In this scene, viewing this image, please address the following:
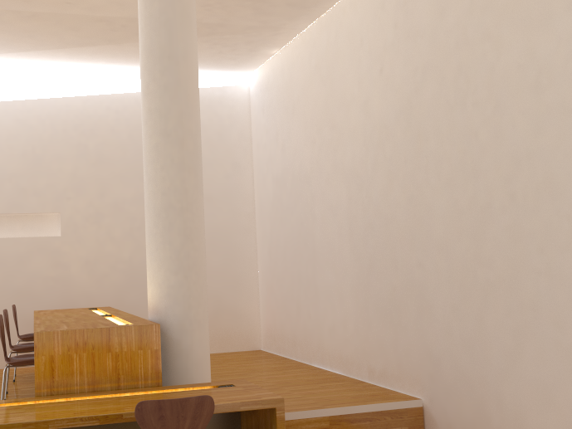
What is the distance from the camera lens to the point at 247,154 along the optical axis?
28.4ft

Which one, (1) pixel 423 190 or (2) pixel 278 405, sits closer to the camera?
(2) pixel 278 405

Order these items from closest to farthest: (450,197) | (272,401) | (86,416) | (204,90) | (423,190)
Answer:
(86,416) → (272,401) → (450,197) → (423,190) → (204,90)

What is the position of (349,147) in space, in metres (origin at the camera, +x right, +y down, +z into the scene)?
(0.52, -0.55, 6.11)

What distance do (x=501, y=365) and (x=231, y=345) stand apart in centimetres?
459

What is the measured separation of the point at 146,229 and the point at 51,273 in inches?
123

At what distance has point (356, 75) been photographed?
5.94 meters

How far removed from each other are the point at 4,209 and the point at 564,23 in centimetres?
601

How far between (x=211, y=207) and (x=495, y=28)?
4.82m

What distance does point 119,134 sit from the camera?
8.19m

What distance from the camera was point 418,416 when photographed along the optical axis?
505 cm

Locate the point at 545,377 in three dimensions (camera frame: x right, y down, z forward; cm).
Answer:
(133, 84, 390)

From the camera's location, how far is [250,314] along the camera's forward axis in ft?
27.9

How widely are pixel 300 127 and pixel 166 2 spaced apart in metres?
2.32

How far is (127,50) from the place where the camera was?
7.36m

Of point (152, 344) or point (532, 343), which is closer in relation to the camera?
point (532, 343)

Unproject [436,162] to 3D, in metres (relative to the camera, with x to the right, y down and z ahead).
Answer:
(0.97, -0.34, 4.84)

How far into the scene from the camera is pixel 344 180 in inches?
245

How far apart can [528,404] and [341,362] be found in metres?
2.48

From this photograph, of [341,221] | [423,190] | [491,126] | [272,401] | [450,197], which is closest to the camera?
[272,401]

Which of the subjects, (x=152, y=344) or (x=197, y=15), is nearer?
(x=152, y=344)

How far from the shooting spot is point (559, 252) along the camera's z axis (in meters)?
3.78

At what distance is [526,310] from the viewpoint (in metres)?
4.03
